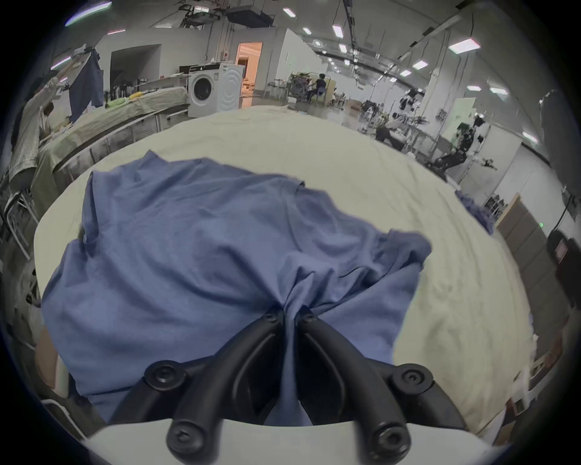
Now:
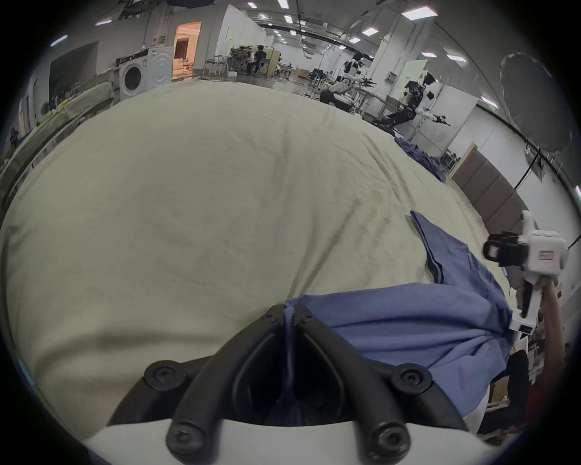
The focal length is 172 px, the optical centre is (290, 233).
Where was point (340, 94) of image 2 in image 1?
[394, 130]
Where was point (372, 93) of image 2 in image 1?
[424, 132]
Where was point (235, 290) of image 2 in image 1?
[430, 315]
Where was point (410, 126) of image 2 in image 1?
[460, 169]
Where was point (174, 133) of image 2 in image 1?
[336, 183]
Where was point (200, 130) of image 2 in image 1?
[355, 186]
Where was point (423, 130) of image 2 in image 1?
[472, 174]
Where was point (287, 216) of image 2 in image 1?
[435, 274]
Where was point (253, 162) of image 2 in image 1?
[407, 230]
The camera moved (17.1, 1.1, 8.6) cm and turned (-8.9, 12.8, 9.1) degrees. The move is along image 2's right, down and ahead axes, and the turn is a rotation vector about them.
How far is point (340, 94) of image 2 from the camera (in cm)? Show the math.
Match in image 1: (394, 130)
Lens distortion: too large to triangulate
Depth by eye ≈ 299.5 cm
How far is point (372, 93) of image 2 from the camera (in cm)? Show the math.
Match in image 1: (424, 132)
Lens distortion: too large to triangulate
Depth by eye ≈ 248.1 cm
